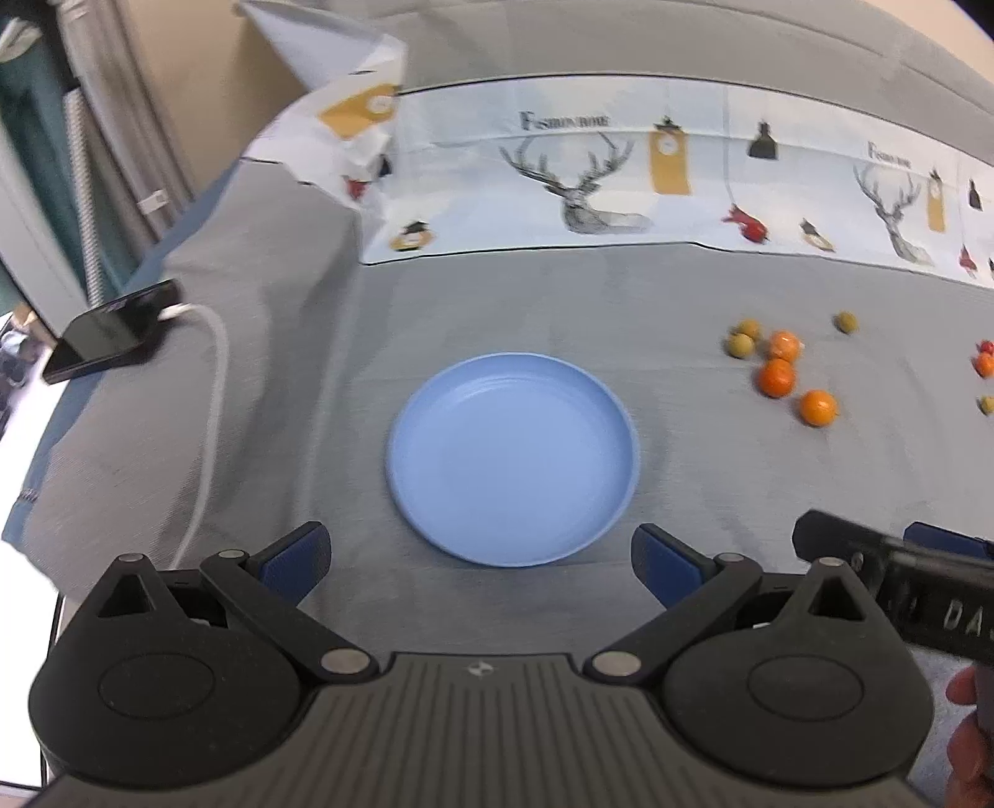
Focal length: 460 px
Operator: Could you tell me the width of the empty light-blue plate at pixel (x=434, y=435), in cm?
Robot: 19.3 cm.
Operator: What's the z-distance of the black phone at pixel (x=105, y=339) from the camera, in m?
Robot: 0.250 m.
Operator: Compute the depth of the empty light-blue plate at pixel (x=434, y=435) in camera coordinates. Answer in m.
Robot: 0.376 m.
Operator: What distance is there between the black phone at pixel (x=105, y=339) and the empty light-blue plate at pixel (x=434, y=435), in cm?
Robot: 27.8 cm.
